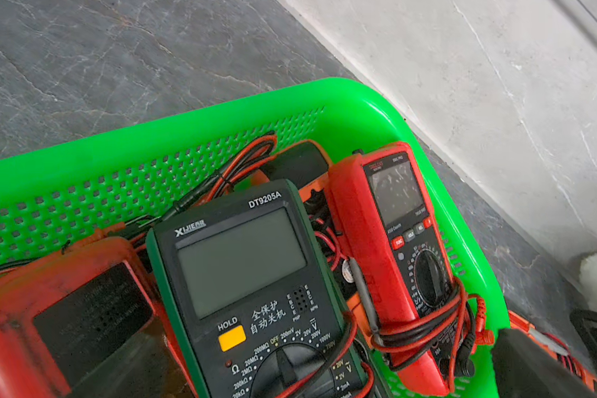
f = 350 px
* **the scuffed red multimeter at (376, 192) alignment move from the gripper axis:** right 0.04 m, down 0.05 m
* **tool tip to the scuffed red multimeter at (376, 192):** 0.17 m
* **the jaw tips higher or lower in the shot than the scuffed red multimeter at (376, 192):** lower
